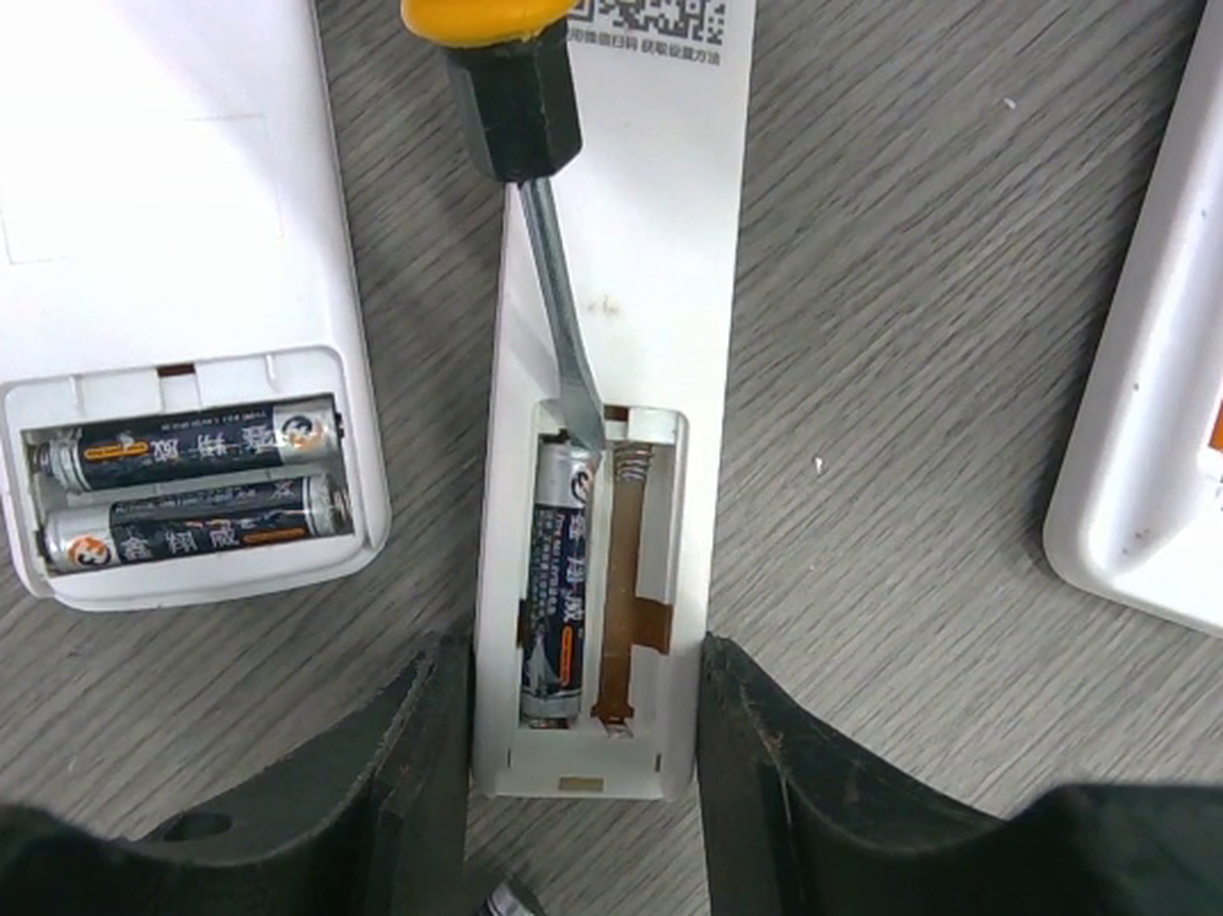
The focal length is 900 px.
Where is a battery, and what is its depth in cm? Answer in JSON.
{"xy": [226, 518], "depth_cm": 13.4}
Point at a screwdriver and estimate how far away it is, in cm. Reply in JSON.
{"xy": [504, 46], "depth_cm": 8.8}
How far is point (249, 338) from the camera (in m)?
0.131
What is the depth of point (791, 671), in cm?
16.2
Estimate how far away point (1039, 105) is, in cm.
16.5
